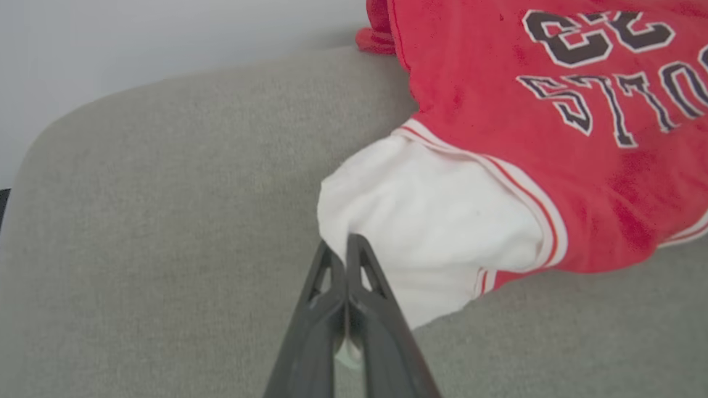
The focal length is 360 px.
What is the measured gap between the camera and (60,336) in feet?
0.731

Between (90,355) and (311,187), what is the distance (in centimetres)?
17.7

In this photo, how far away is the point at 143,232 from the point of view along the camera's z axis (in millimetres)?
250

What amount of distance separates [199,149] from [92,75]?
237 mm

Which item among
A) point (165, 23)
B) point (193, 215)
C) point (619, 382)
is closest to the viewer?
point (619, 382)

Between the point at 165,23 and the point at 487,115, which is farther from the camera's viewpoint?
the point at 165,23

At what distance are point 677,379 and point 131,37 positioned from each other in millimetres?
527

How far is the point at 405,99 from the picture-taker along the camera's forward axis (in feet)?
0.950

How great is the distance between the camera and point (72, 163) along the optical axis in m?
0.284

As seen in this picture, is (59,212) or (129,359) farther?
(59,212)

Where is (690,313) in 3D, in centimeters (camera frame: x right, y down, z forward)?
(20.5, 7.0, 21.3)

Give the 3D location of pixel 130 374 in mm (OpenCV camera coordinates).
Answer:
(-135, 106, 210)

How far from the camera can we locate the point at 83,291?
234 millimetres

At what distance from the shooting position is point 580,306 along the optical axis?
217mm

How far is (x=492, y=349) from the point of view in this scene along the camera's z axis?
0.686 ft

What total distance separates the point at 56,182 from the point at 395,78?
11.44 inches

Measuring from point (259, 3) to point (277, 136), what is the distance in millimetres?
167

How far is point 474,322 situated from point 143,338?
204mm

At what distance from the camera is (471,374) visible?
204 mm

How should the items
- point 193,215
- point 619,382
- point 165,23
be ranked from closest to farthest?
point 619,382, point 193,215, point 165,23

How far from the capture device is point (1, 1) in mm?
304

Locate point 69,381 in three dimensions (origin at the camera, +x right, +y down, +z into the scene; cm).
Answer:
(-17.5, 11.3, 21.1)

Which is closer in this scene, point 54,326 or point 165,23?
point 54,326
